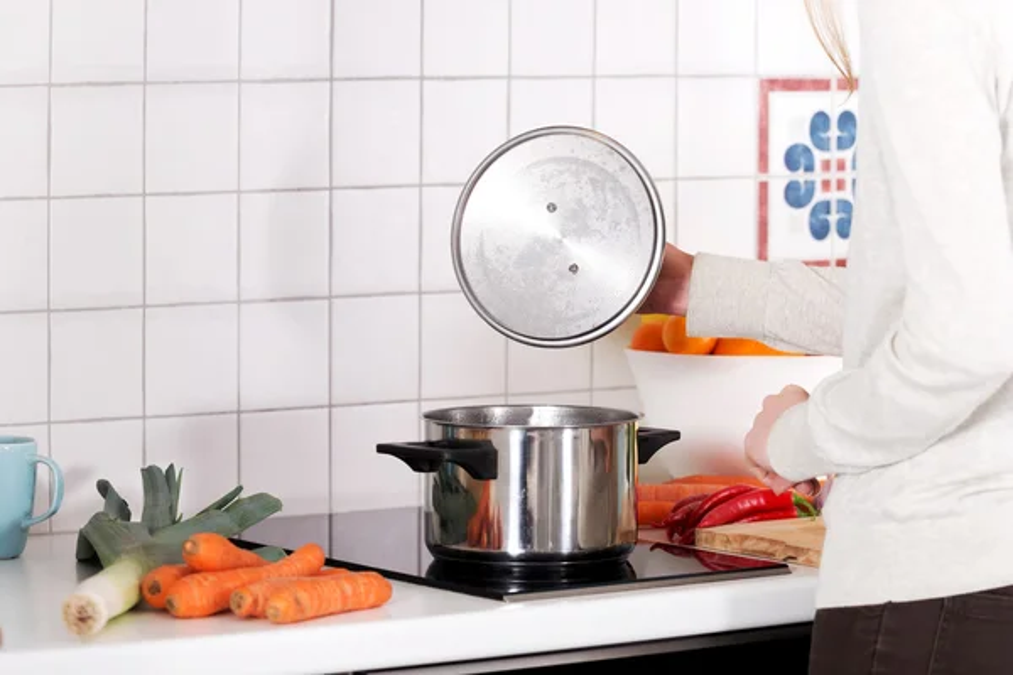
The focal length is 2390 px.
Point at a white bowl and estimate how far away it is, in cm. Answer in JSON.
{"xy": [711, 404], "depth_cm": 264.7}
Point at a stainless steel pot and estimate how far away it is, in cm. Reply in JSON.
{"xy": [532, 483], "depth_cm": 219.1}
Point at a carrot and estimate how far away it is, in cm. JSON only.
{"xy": [232, 579], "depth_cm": 210.3}
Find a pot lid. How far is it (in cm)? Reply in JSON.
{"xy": [557, 237], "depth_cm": 233.8}
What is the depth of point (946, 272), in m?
1.76
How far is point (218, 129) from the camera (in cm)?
259.6
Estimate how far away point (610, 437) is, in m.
2.22
